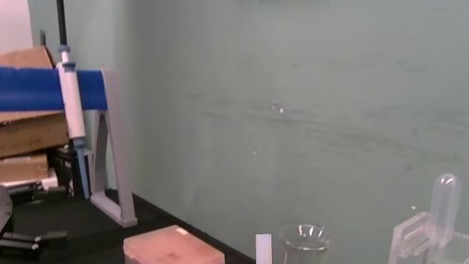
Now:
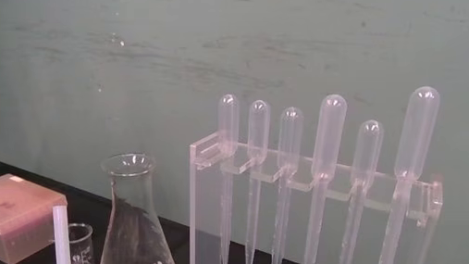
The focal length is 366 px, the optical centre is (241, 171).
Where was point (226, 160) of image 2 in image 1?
[435, 250]
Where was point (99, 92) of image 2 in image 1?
[253, 154]
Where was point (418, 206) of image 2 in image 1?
out of view
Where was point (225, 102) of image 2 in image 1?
[443, 182]
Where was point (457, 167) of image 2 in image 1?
out of view
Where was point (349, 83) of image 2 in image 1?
out of view
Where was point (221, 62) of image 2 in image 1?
[384, 131]
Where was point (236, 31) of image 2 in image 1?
[404, 100]
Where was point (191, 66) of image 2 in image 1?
[349, 134]
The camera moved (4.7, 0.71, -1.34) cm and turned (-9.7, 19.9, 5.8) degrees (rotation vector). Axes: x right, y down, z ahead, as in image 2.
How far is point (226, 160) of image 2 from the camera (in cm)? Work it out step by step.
Same point in image 1: (435, 250)
Lens distortion: small
Without the rotation = (435, 250) rotated by (9.7, -19.9, -5.8) degrees = (294, 170)
Disparity in x = 294 - 226 = 68 px
Pixels from centre = 294 - 241 = 53 px
Depth = (focal length * move right - pixels from centre * move ahead) / disparity = (366 * 4.7 - 53 * (-1.34)) / 68 = (1720.2 - (-71.02)) / 68 = 1791.22 / 68 = 26.3 cm
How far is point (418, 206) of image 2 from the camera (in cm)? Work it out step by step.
Same point in image 1: out of view, so can't triangulate
Estimated depth: about 20.7 cm
